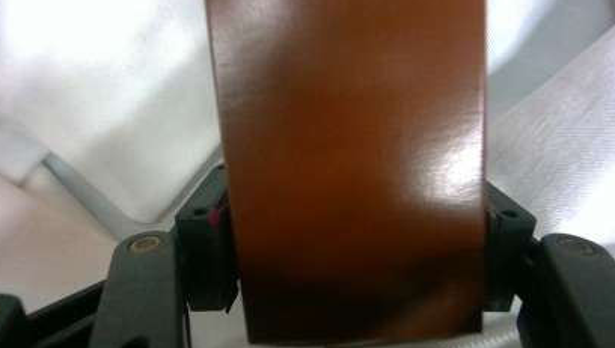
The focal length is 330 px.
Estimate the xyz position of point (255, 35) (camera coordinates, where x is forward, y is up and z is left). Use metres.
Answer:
(0.075, 0.032, 0.012)

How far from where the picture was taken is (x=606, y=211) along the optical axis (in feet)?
0.300

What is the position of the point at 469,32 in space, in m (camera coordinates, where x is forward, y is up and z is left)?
(0.071, 0.031, -0.036)

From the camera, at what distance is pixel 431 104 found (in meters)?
0.076

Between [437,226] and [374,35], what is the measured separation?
0.145 ft

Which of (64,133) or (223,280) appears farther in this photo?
(64,133)

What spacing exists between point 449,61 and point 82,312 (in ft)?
0.313

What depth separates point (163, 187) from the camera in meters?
0.138

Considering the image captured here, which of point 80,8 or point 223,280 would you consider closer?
point 223,280

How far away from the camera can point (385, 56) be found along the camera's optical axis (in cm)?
7.4

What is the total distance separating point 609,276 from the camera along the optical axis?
5.8 cm

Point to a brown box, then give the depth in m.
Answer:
(351, 160), 0.067 m

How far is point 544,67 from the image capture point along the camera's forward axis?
11.4 centimetres

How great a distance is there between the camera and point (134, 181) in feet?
0.452

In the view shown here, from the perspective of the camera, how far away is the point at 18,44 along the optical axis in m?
0.123

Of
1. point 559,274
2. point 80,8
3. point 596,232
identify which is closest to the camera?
point 559,274

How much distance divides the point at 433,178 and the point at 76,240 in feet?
0.473

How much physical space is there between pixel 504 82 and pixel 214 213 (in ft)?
0.357
